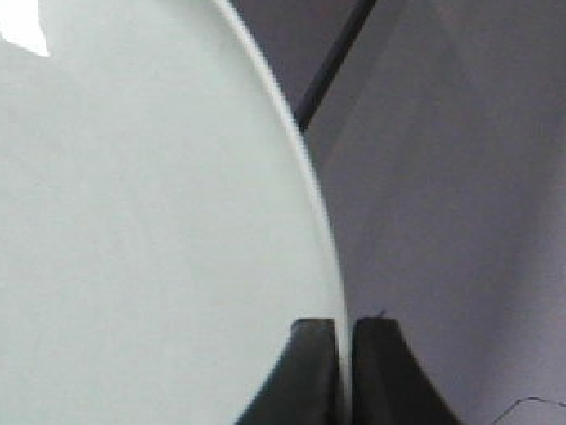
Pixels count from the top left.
Where in the image do you see the plate, and how far from the camera (in cm)?
(38, 234), 18 centimetres

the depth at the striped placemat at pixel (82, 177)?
No striped placemat in view, so I can't say.

Could you check which is nearer to the camera, the spot at pixel (385, 49) or the spot at pixel (159, 20)?
The spot at pixel (159, 20) is the nearer one.

what is distance between the spot at pixel (149, 291) and the spot at pixel (229, 237)
roughly 2 centimetres

